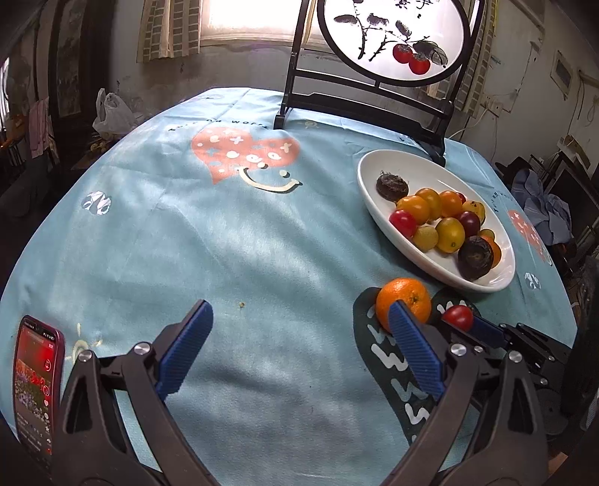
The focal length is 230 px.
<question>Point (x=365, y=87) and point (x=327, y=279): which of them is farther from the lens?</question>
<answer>Point (x=365, y=87).</answer>
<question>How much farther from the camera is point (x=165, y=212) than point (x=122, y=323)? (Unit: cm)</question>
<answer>7.5 cm.</answer>
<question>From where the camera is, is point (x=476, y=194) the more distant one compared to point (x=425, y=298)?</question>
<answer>Yes.</answer>
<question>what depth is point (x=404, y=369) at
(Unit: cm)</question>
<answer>14.3 cm.</answer>
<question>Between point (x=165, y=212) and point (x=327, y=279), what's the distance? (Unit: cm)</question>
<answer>17.0 cm.</answer>
